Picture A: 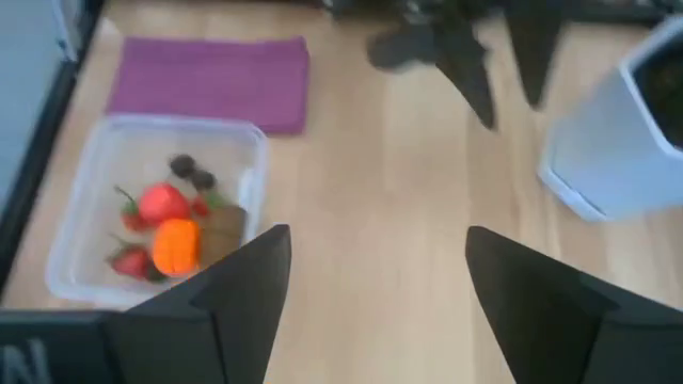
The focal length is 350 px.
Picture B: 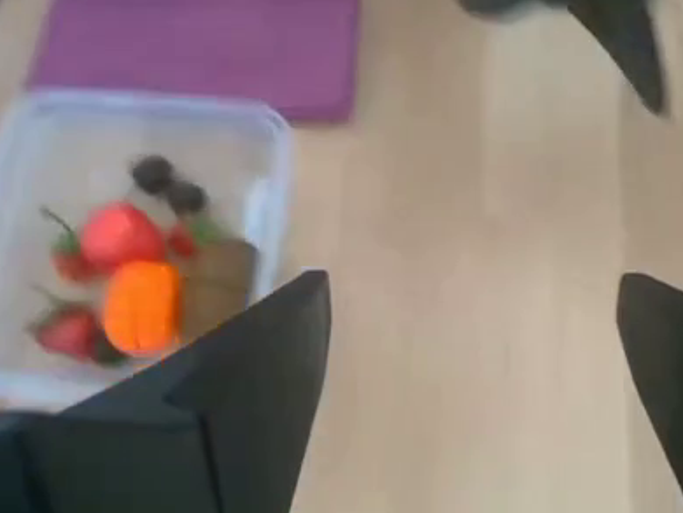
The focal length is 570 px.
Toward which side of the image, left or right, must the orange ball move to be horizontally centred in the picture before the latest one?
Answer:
right
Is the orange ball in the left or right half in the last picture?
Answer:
left
